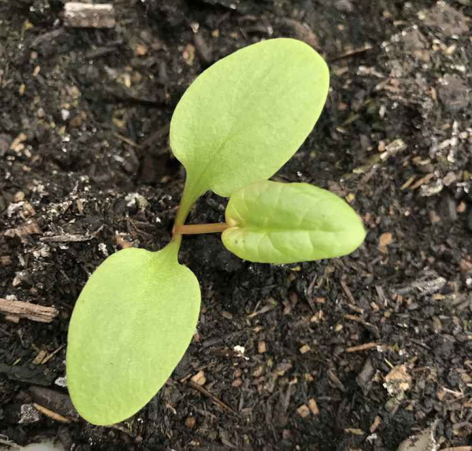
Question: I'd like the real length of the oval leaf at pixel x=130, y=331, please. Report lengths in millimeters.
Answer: 20 millimeters.

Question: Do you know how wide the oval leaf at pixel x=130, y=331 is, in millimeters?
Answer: 12 millimeters.

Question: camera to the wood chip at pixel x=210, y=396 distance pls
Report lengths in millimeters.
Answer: 87 millimeters.

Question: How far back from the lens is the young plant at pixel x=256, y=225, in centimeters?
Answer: 7.8 centimeters.

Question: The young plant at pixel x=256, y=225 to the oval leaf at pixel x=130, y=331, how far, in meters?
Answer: 0.017 meters.

